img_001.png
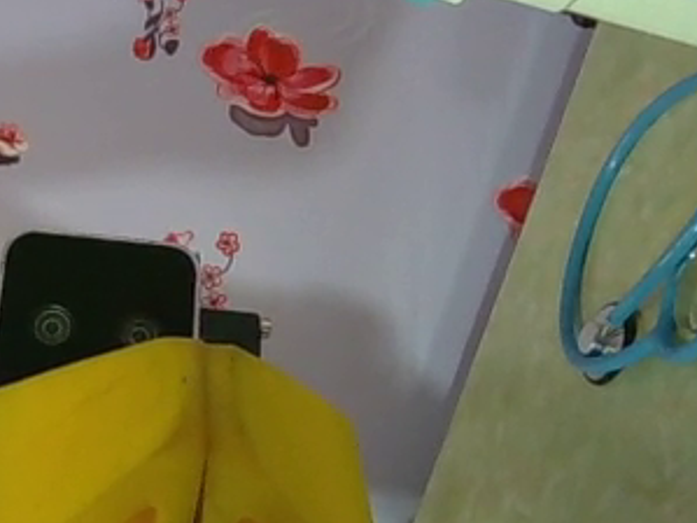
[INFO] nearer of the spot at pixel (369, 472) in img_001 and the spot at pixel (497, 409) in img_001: the spot at pixel (497, 409) in img_001
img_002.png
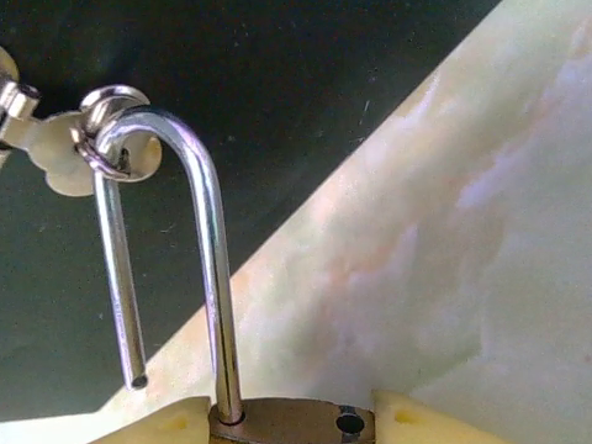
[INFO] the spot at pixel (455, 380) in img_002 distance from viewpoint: 3.6 in
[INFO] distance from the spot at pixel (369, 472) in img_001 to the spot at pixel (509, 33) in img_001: 15.4 in
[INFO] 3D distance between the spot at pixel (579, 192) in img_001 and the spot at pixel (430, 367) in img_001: 8.6 in
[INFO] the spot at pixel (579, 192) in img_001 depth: 25.1 in
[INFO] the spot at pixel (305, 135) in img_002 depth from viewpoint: 4.3 in
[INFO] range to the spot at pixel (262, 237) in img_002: 5.1 in
